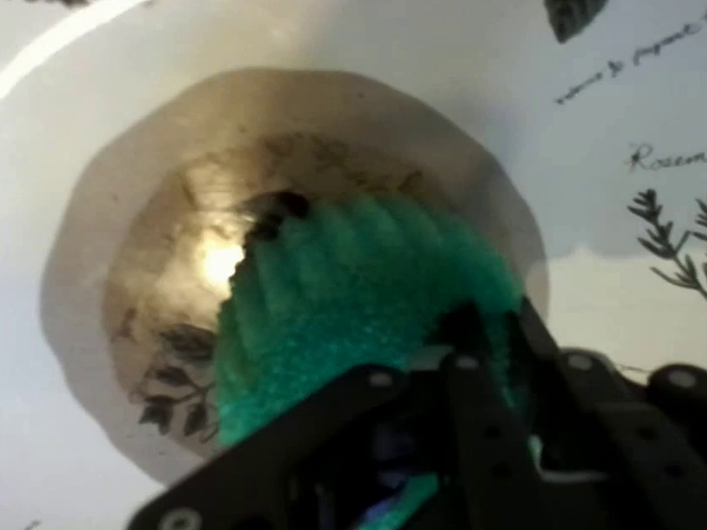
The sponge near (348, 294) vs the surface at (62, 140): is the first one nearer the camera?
yes
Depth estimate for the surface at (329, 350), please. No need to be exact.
Close to 143 mm.
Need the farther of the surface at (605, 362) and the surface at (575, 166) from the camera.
The surface at (575, 166) is farther.
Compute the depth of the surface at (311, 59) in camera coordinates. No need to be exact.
About 160 mm.
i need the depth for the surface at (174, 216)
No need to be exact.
The depth is 175 mm.
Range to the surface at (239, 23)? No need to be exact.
I'd estimate 156 mm.
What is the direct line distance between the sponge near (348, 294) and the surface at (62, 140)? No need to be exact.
They're about 88 mm apart.
